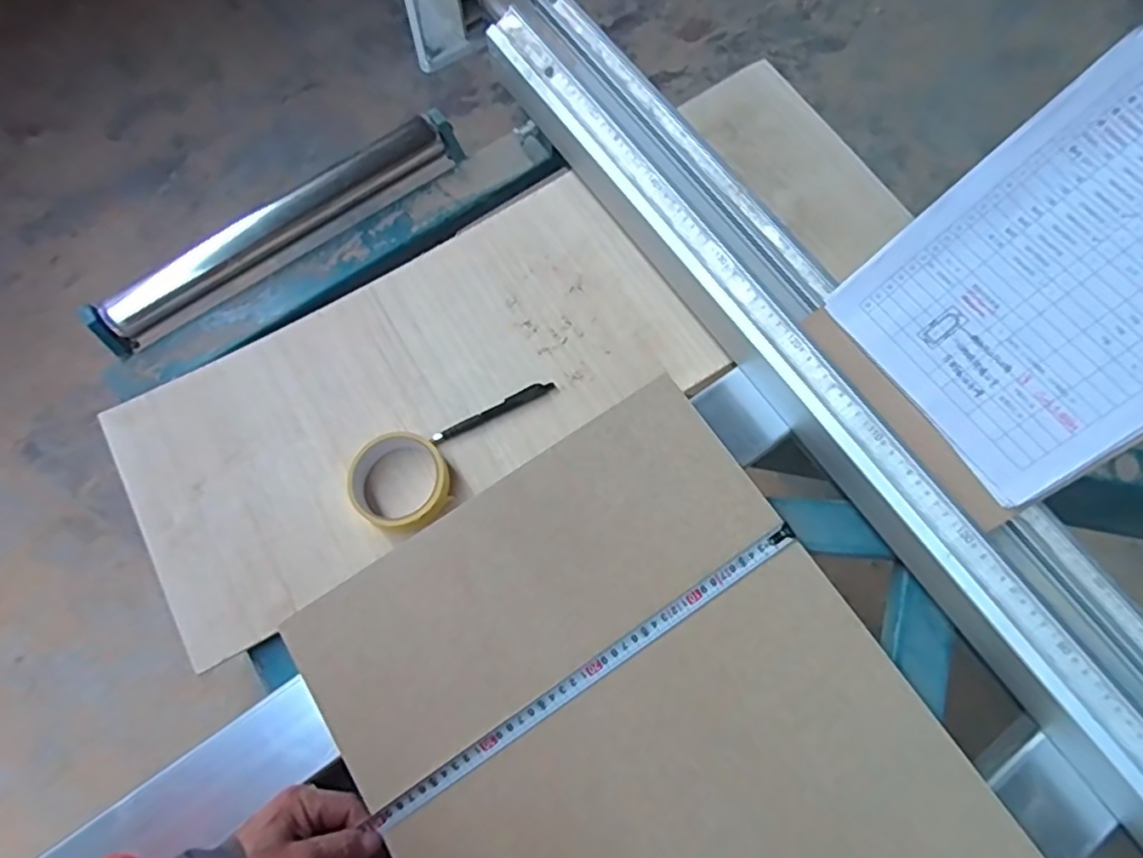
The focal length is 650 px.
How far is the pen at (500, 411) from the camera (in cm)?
64.9
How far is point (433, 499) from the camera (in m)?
0.597
